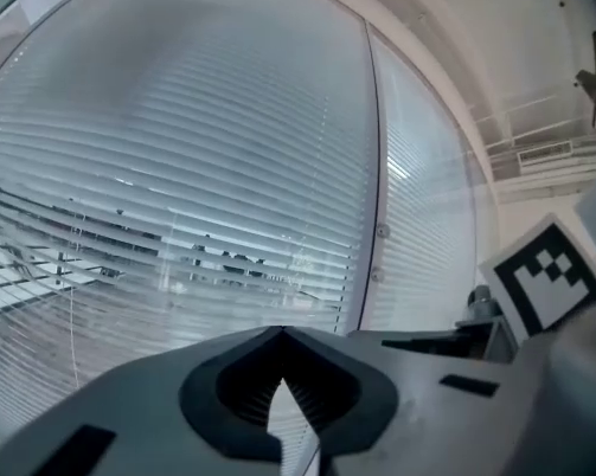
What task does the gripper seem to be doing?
no clear task; it isn't visibly handling anything
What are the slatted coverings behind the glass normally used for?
blocking light and giving privacy
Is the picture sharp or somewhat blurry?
somewhat blurry
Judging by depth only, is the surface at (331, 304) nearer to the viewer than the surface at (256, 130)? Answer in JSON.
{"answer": false}
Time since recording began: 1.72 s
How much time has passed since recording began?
1.72 s
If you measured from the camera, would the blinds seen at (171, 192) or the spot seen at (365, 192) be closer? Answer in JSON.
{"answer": "blinds"}
